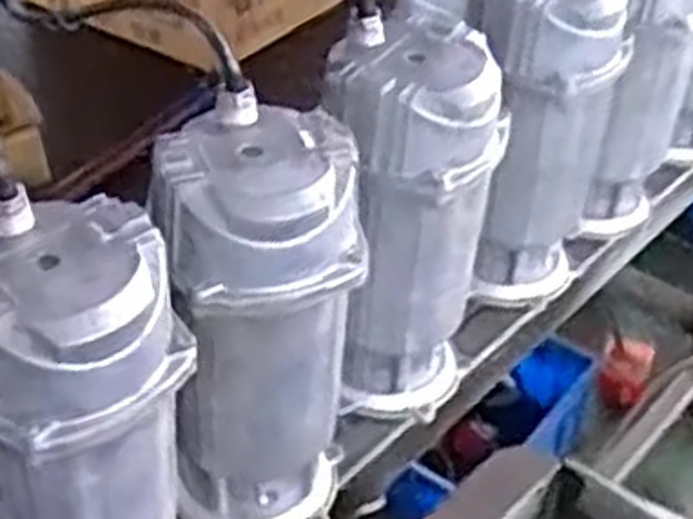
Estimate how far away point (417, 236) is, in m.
0.796
